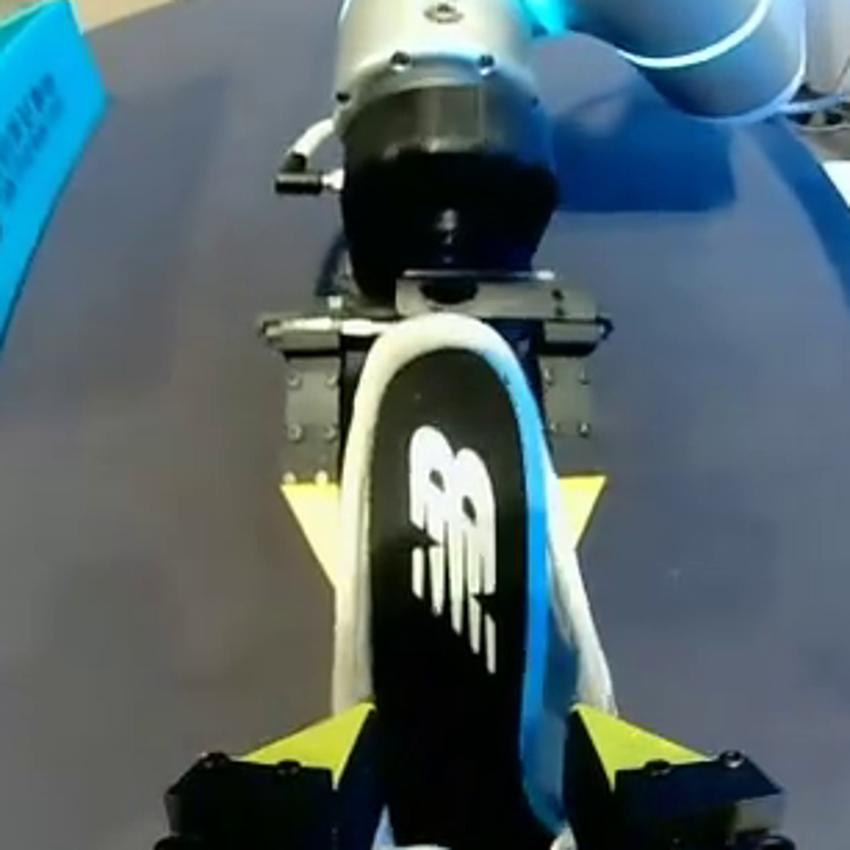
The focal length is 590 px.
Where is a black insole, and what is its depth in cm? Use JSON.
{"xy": [447, 541], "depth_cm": 15.5}
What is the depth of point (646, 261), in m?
0.325
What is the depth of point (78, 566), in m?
0.243
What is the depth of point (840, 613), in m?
0.251
